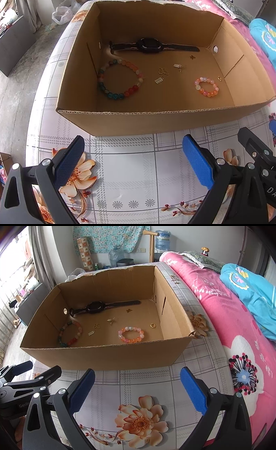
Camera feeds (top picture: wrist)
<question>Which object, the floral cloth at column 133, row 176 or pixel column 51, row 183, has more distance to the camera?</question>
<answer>The floral cloth at column 133, row 176.</answer>
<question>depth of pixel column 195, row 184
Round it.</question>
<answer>Around 17 cm.</answer>
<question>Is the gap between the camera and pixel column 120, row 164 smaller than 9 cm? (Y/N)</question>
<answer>N.</answer>
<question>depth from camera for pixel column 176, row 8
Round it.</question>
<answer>Around 18 cm.</answer>
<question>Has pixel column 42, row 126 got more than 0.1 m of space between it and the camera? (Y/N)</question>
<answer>Y.</answer>
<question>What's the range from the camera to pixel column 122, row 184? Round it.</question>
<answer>Around 16 cm.</answer>
